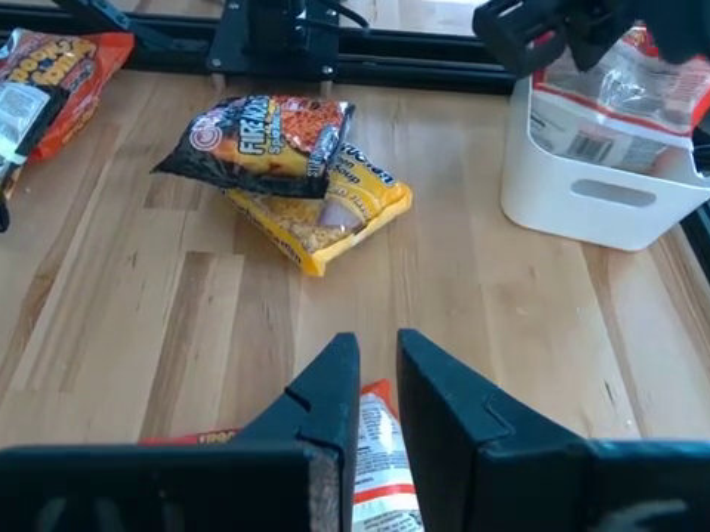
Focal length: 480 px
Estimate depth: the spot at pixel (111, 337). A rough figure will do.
Approx. 31 cm.

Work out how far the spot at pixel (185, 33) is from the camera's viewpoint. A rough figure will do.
Approx. 49 cm.

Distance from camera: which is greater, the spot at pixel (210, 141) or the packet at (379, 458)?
The spot at pixel (210, 141).

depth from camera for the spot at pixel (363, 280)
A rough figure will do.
Approx. 36 cm.

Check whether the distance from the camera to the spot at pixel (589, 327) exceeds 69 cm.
Nope.

